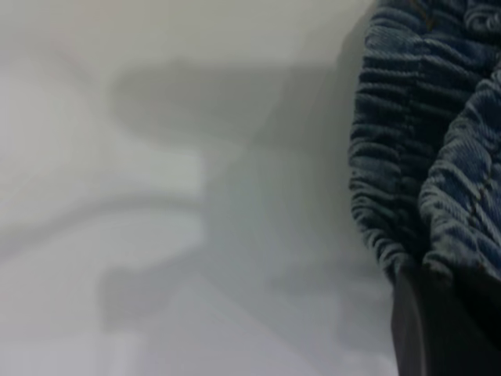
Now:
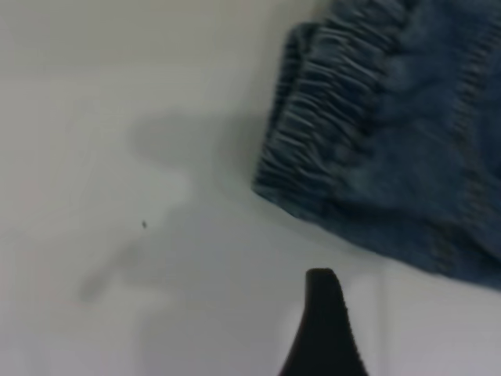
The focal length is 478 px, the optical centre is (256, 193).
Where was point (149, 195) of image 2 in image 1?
out of view
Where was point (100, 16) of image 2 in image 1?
out of view
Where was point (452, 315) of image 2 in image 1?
out of view
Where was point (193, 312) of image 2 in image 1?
out of view
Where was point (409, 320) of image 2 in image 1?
out of view
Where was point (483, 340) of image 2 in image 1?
out of view
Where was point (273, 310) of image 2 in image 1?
out of view
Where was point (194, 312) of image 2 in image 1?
out of view
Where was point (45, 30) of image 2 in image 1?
out of view
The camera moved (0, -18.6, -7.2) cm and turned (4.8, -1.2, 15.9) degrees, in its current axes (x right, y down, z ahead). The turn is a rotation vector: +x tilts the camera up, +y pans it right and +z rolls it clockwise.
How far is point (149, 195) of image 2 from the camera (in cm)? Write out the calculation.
Same point in image 1: out of view, so can't triangulate
Depth by eye ≈ 27.6 cm
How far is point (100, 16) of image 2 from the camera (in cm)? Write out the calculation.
Same point in image 1: out of view, so can't triangulate
Depth by eye ≈ 28.9 cm
